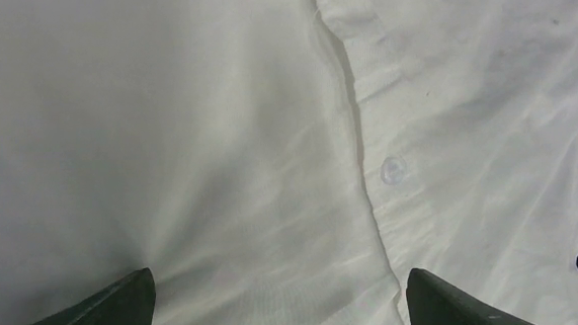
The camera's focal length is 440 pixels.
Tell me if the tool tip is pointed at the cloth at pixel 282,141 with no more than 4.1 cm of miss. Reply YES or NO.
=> YES.
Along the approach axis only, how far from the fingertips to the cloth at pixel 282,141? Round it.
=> 0.04 m.
